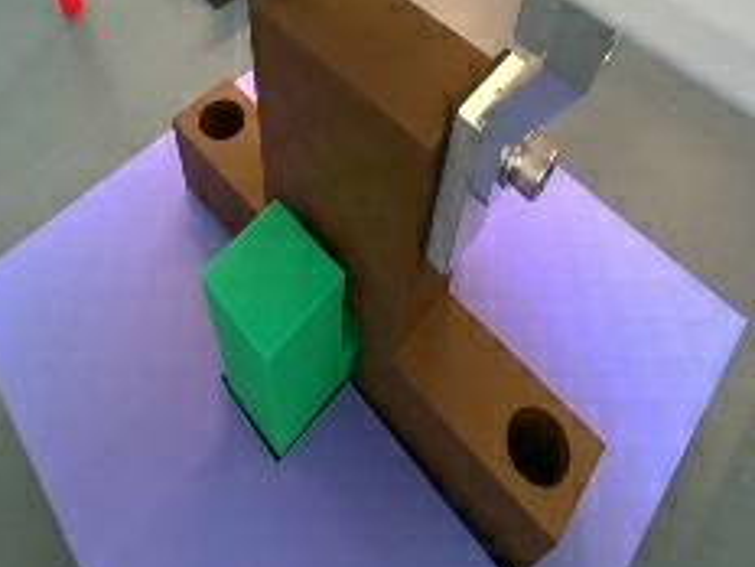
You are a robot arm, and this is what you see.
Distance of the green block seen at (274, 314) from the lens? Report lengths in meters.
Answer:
It's roughly 0.144 meters from the lens.
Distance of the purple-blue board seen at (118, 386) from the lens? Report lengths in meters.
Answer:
It's roughly 0.190 meters from the lens.
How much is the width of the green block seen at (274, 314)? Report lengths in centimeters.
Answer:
Looks like 5.7 centimeters.
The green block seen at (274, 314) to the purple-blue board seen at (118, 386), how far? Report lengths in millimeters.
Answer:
My estimate is 82 millimeters.
